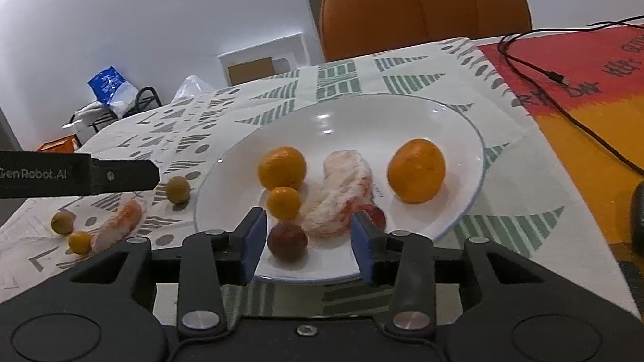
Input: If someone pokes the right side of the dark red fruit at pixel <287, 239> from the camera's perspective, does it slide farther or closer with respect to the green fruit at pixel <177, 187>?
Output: closer
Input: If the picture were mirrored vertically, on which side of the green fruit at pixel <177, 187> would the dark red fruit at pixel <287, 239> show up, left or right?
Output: right
